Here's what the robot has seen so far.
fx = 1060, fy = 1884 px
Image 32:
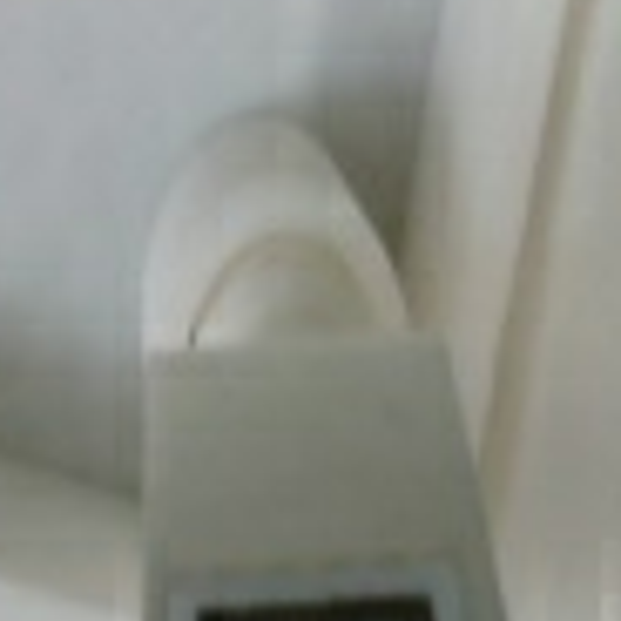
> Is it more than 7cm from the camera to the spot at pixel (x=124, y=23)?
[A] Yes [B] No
[A]
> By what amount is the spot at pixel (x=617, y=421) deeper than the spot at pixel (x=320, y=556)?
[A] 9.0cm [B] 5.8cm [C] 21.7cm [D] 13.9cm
[B]
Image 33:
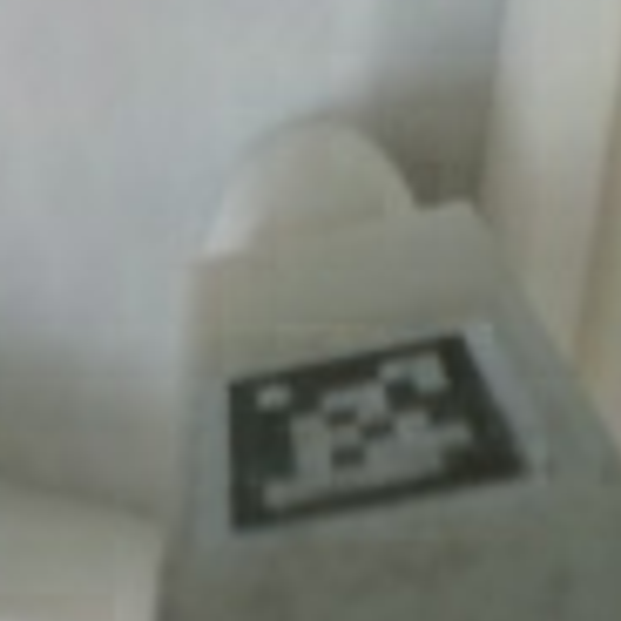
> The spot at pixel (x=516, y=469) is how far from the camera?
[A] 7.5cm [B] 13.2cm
[A]
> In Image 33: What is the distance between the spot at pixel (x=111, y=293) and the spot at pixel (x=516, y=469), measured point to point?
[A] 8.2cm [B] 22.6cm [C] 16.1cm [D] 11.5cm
[A]
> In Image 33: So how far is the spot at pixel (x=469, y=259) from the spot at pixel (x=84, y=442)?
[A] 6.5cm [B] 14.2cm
[A]
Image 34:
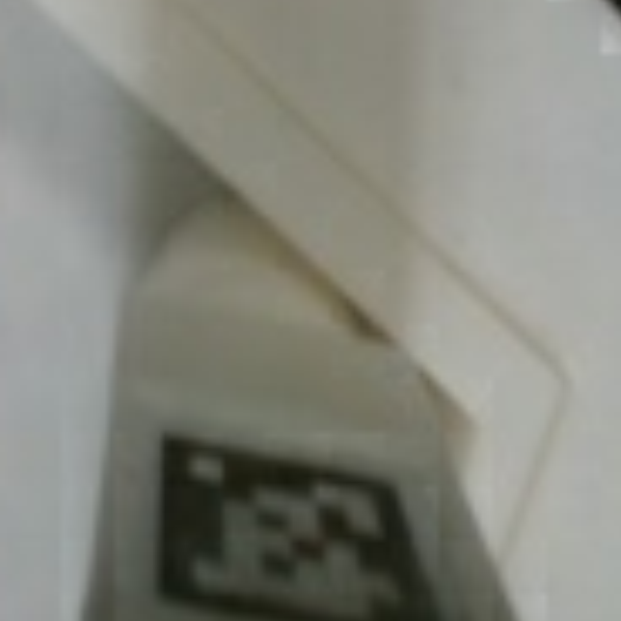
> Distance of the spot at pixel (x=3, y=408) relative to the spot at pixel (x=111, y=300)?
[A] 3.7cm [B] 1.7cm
[B]
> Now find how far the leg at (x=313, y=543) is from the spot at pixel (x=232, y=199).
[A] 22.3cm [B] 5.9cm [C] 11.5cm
[B]
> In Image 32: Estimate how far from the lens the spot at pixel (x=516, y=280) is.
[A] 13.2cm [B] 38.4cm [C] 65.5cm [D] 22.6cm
[A]
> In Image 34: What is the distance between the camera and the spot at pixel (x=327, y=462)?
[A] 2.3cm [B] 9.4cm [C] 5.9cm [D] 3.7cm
[B]
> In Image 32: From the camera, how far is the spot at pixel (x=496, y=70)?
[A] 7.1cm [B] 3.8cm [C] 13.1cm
[C]
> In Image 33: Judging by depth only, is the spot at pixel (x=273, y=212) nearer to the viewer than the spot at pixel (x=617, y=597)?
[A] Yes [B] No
[B]
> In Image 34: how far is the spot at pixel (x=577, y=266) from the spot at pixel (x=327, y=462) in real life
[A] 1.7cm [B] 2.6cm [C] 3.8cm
[C]
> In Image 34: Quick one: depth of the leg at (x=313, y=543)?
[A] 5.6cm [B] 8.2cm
[B]
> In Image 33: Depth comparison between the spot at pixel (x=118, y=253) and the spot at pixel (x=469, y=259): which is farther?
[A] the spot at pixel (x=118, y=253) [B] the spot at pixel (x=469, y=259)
[A]
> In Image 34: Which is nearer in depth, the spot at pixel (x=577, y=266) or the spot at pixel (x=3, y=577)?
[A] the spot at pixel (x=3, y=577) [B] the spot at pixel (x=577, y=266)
[B]
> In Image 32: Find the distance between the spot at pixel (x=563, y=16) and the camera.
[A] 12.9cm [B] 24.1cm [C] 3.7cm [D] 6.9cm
[A]
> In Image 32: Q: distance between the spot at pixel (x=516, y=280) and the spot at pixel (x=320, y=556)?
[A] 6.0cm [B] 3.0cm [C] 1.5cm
[A]
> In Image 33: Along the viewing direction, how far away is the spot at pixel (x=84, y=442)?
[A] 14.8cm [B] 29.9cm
[A]
